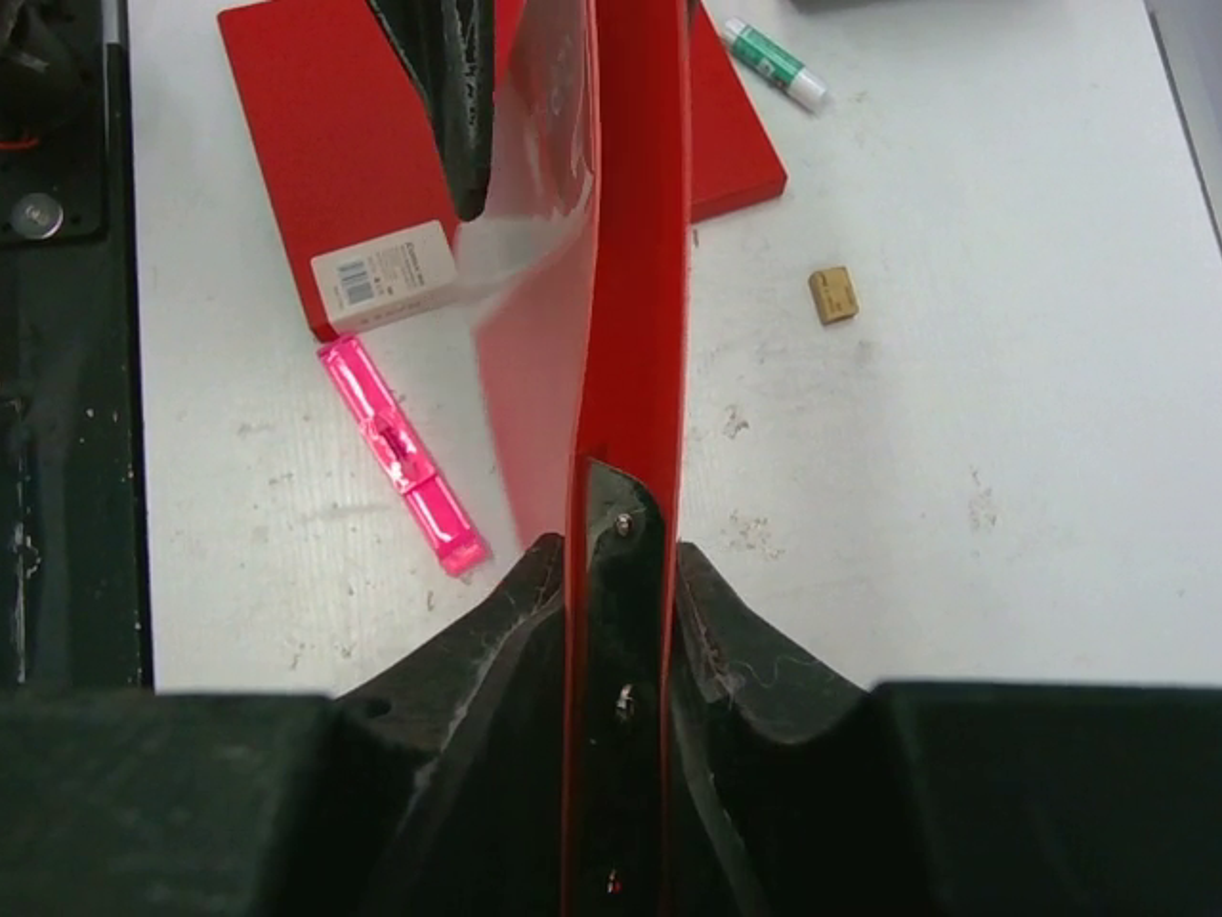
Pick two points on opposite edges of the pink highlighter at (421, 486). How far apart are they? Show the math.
True span ≈ 16.0 cm
Endpoints: (333, 343), (471, 567)
Span in pixels = √((471 - 333)² + (567 - 343)²) = 263 px
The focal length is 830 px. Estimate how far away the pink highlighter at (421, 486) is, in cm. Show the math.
Depth = focal length · true span / span in pixels = 830 · 16.0 / 263 = 50.5 cm
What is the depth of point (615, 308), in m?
0.10
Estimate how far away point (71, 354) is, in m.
0.49
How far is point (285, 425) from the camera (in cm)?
49.2
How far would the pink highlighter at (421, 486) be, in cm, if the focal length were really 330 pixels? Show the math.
Depth = focal length · true span / span in pixels = 330 · 16.0 / 263 = 20.1 cm
